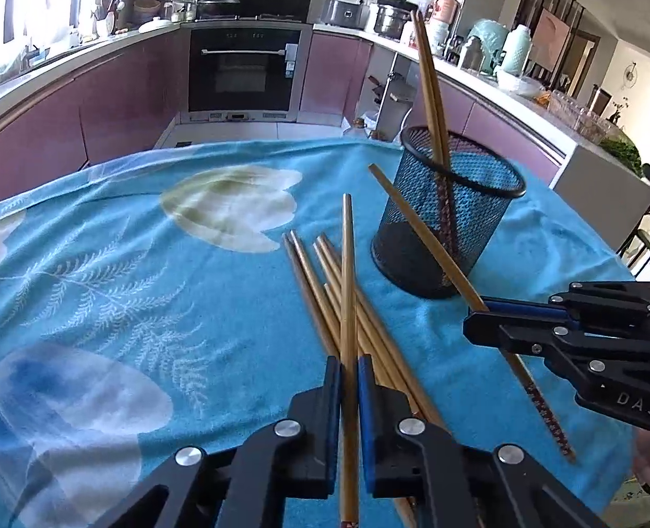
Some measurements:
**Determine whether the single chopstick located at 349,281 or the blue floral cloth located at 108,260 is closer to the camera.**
The single chopstick.

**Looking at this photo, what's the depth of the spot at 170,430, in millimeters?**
132 mm.

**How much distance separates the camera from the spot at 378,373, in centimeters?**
17.0 cm.

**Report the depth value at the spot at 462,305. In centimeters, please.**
22.2 cm.

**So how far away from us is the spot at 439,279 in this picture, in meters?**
0.215 m.

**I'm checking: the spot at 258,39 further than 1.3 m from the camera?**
Yes.

